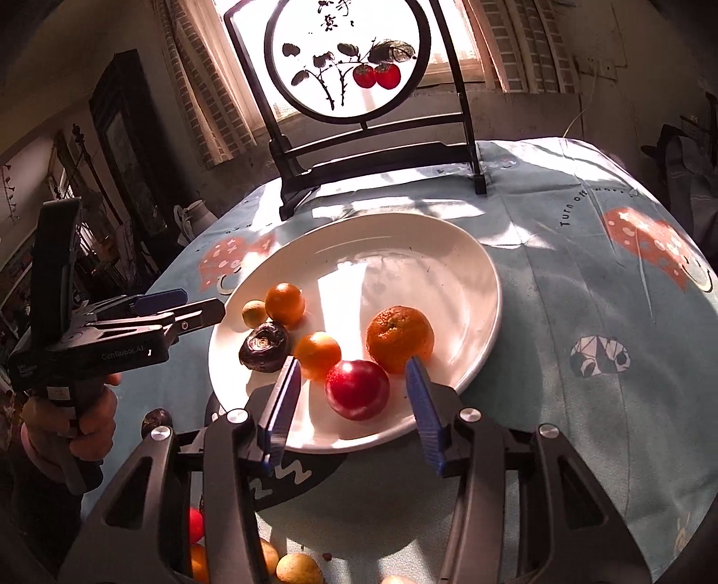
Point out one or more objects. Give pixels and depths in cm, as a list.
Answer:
- mandarin (399, 338): 16.6 cm
- plate (404, 242): 28.9 cm
- red fruit (357, 388): 14.9 cm

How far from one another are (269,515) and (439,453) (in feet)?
0.493

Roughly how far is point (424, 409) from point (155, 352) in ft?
0.446

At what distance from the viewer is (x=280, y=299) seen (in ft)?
0.776

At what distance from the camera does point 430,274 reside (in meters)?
0.251

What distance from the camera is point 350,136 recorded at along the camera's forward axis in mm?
421

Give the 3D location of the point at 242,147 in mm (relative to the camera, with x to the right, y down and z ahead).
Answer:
(-511, -655, 1043)

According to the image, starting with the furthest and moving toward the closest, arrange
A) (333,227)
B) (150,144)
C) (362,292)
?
1. (150,144)
2. (333,227)
3. (362,292)

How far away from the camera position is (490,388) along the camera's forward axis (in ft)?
0.521

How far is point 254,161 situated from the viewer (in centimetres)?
117.3

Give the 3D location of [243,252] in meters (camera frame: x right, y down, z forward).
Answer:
(-0.185, -0.068, 0.426)

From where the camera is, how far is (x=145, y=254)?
159.1 centimetres

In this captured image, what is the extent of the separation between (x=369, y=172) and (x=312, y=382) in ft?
1.266

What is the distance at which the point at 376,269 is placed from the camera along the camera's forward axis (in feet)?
0.924

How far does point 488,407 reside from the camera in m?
0.150

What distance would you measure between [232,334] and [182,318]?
0.099 m

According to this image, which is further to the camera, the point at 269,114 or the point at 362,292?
the point at 269,114

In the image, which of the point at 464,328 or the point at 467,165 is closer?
the point at 464,328
